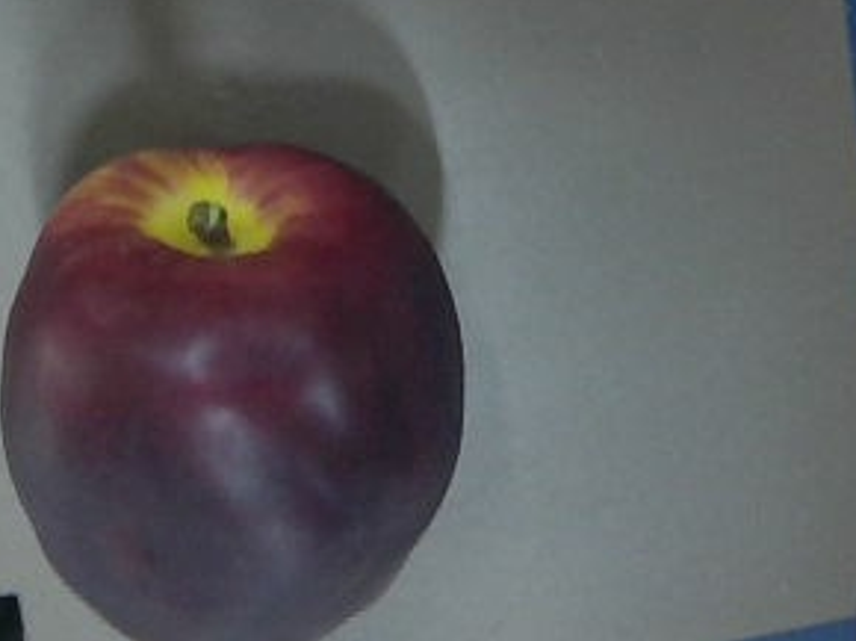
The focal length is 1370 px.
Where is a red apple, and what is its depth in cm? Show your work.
Location: (237, 347)
Opposite edges: (4, 412), (458, 412)
Apparent span = 458 − 4 = 454 px
Physical span ≈ 7.1 cm
Distance from the camera = focal length × physical span / apparent span = 1370 × 7.1 / 454 = 21.4 cm
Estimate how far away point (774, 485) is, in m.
0.285
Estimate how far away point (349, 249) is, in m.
0.208
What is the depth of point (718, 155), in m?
0.256
